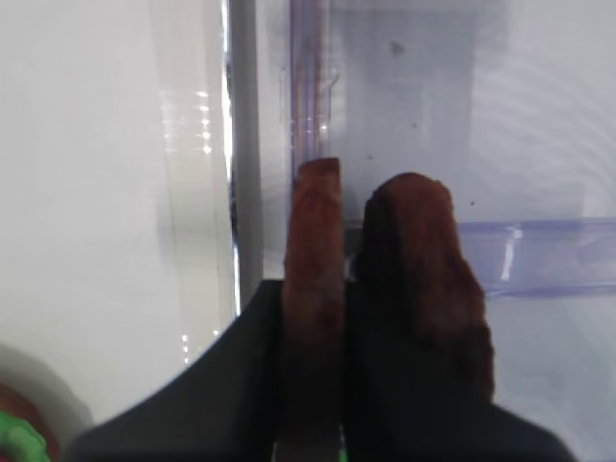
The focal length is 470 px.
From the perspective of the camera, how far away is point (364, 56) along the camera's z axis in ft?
0.567

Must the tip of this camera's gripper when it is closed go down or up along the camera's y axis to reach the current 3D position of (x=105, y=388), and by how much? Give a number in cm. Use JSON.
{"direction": "down", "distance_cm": 4.7}

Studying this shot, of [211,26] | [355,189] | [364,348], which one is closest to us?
[364,348]

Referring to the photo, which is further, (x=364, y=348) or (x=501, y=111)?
(x=501, y=111)

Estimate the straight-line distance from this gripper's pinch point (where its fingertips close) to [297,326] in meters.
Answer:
0.025

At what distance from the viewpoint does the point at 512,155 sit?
18.6 centimetres

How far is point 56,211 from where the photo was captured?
17.9 cm

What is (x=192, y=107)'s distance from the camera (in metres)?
0.173

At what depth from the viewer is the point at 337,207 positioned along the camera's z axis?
11.4 centimetres

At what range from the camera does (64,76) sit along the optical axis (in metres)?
0.167

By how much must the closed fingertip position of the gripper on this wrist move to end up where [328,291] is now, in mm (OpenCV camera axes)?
(4, -9, -23)

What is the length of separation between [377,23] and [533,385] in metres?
0.173

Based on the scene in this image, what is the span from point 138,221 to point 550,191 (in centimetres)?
16.4

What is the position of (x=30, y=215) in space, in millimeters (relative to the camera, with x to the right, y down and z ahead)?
(-106, 0, 179)

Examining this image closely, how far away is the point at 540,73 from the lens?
178mm

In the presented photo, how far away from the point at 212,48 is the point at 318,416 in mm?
129

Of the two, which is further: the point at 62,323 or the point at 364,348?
the point at 62,323

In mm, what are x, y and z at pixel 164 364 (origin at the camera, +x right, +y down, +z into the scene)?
(-62, 62, 199)

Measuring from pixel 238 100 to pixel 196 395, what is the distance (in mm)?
127

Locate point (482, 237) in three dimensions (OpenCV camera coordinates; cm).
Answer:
(7.1, 0.9, 19.5)

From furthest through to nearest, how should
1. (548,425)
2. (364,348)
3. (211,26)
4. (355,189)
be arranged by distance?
1. (548,425)
2. (355,189)
3. (211,26)
4. (364,348)

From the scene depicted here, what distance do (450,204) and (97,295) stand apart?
0.143 meters

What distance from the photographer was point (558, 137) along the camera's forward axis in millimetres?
185

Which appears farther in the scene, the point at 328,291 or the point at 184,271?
the point at 184,271

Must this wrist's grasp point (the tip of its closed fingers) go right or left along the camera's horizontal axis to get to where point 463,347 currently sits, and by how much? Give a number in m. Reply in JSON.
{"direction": "right", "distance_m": 0.032}

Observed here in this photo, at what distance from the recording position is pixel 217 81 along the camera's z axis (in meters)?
0.171

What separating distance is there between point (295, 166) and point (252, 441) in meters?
0.130
